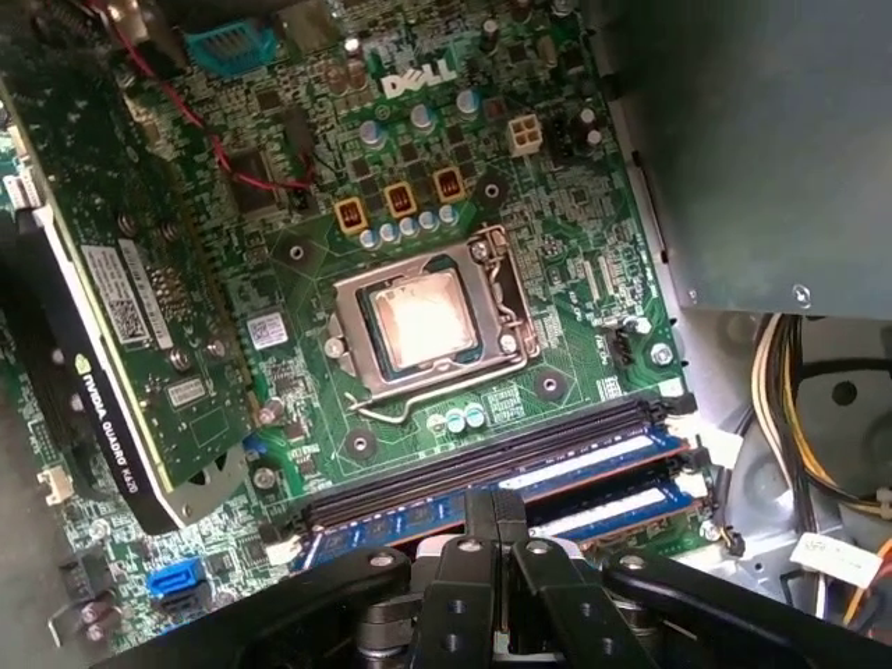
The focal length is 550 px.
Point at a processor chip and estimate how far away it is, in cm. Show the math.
Position in the image: (423, 314)
Edge pixels: (382, 332), (465, 306)
Apparent size = √((465 − 382)² + (332 − 306)²) = 87 px
True size ≈ 3.2 cm
Distance from the camera = focal length × true size ÷ apparent size = 550 × 3.2 ÷ 87 = 20.2 cm
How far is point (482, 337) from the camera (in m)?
0.202
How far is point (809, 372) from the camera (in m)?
0.218
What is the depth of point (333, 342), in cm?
20.3
